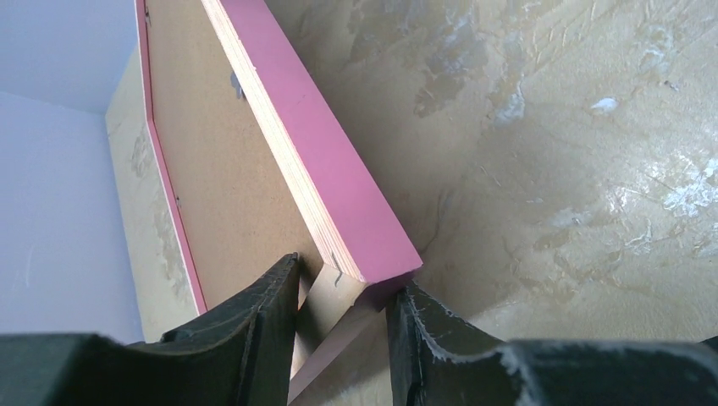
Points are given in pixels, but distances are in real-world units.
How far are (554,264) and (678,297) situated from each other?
0.167 feet

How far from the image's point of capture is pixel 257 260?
0.19 metres

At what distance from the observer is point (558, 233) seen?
0.621ft

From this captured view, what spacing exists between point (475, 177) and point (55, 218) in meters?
0.63

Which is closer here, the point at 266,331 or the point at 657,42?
the point at 266,331

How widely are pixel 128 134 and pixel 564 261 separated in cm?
67.5

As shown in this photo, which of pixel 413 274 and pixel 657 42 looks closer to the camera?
pixel 413 274

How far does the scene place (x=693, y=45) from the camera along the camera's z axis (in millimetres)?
161

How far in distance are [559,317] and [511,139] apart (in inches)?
3.93

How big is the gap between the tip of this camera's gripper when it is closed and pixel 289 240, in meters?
0.03

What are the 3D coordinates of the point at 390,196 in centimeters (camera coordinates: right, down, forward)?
(1.8, -0.7, 25.9)

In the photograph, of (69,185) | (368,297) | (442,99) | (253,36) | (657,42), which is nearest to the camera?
(368,297)

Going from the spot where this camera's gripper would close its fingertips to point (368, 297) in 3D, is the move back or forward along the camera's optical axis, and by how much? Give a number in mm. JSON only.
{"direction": "back", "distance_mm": 40}

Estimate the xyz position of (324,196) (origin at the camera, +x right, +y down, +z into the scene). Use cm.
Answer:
(-1.2, -0.3, 11.1)

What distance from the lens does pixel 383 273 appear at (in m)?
0.10

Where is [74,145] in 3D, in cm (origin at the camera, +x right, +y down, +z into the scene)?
(-51.7, -10.9, 64.2)

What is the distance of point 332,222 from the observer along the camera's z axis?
107mm

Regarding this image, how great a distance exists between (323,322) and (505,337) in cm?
12.8

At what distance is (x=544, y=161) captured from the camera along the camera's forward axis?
0.644 feet

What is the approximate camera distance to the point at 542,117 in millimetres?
199

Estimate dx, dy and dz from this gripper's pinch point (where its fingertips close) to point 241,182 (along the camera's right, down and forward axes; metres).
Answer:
(-0.059, -0.037, 0.050)

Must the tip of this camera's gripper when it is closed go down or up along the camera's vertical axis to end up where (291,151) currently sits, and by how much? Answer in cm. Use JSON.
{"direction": "up", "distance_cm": 4.2}

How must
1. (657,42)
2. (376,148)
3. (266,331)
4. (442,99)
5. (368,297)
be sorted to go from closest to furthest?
(266,331)
(368,297)
(657,42)
(442,99)
(376,148)

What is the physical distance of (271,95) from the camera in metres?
0.12

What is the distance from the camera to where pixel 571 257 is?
0.18m

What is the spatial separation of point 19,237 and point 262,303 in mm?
615

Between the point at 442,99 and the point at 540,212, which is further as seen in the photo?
the point at 442,99
